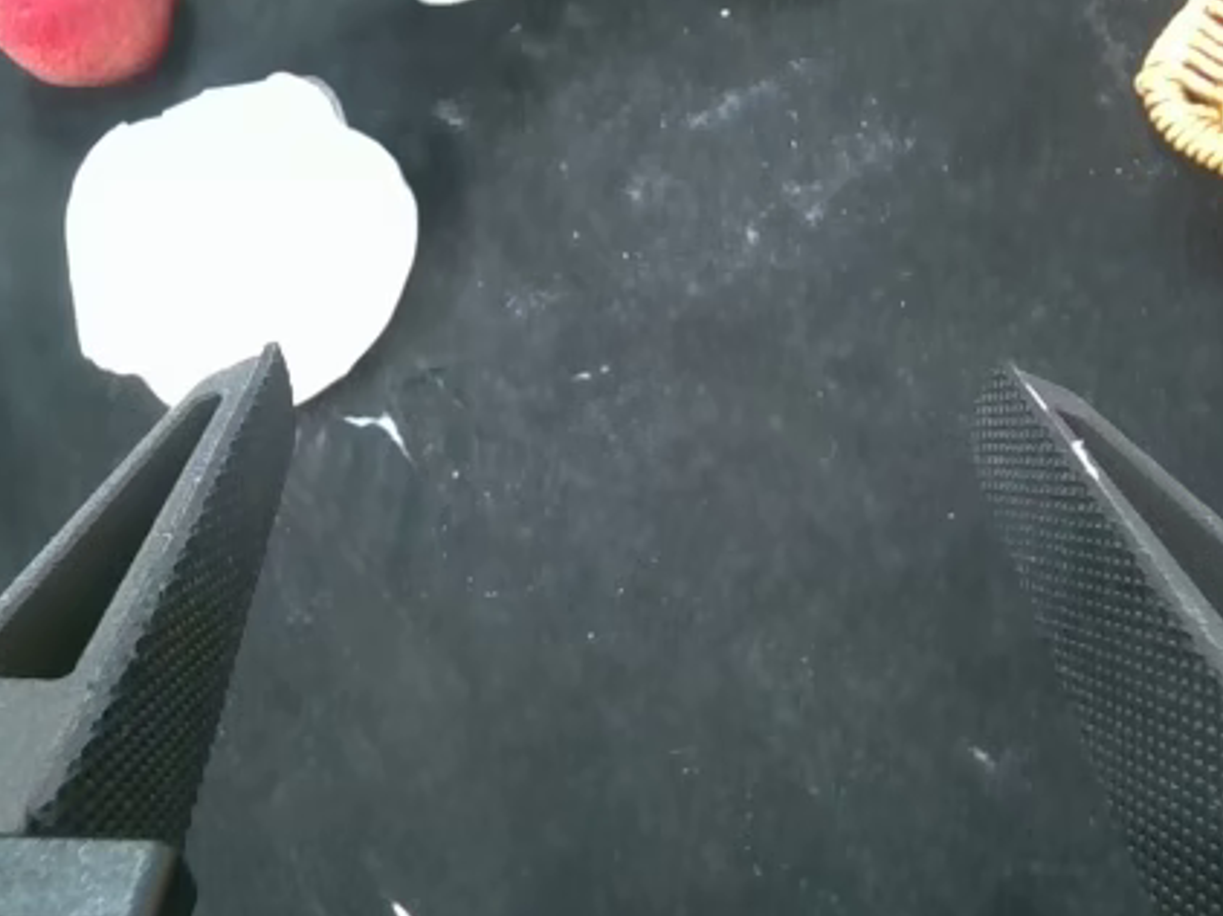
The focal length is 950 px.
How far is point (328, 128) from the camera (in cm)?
26.9
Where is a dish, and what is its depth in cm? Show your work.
Position in the image: (244, 233)
Opposite edges: (68, 242), (415, 234)
Size in pixels = √((415 - 68)² + (242 - 234)²) = 347 px
True size ≈ 10.5 cm
Depth = focal length × true size / size in pixels = 950 × 10.5 / 347 = 28.7 cm
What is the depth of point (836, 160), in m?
0.255
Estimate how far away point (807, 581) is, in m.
0.223
